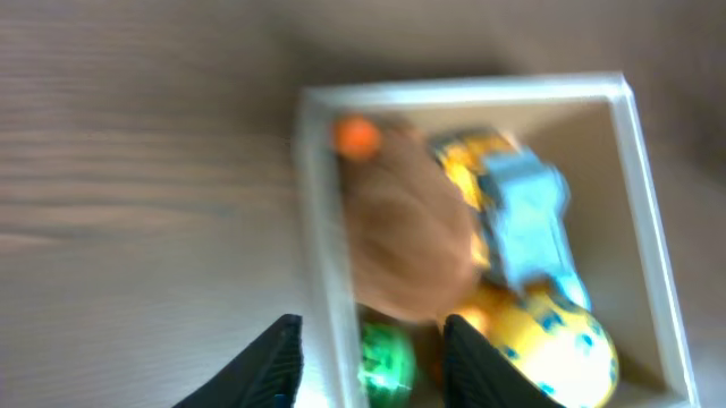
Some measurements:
quick check: pixel (279, 370) or pixel (518, 326) closer to cam? Answer in a sentence.
Depth-wise, of pixel (279, 370) and pixel (518, 326), the nearer is pixel (279, 370).
Quick one: depth of pixel (518, 312)? Answer in a sentence.
The distance from the camera to pixel (518, 312) comes out to 0.201 meters.
How far into the scene is pixel (360, 173), counting from the camera? Answer in a sentence.
The distance between the lens and pixel (360, 173) is 0.175 meters.
Camera-to-pixel (650, 287) range? Answer in a sentence.
The camera depth at pixel (650, 287) is 0.200 meters.
Estimate how far from the lens pixel (619, 207) is. Answer in a sentence.
Pixel (619, 207) appears at a camera distance of 0.211 meters.
Distance of pixel (89, 222) from the lens? Answer in a sentence.
The picture puts pixel (89, 222) at a depth of 0.222 meters.
